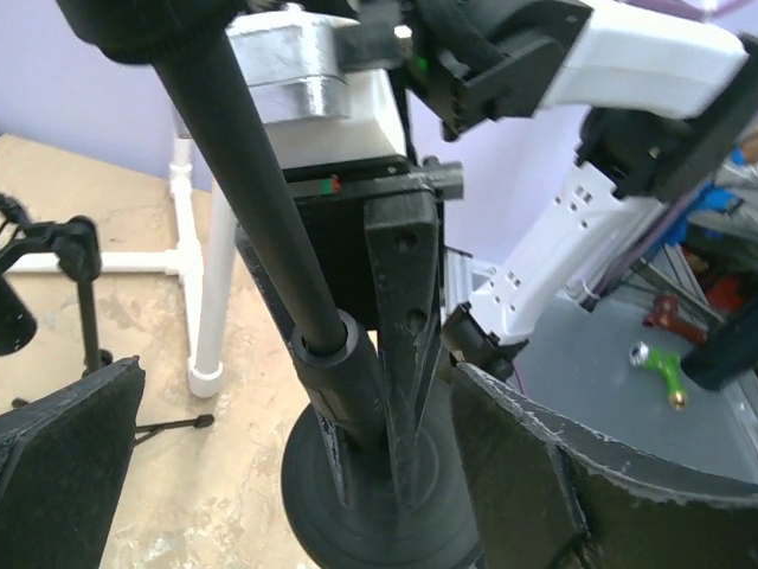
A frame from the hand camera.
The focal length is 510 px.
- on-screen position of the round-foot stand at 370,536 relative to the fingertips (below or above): below
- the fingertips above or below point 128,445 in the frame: above
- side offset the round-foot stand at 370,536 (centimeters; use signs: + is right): 2.9
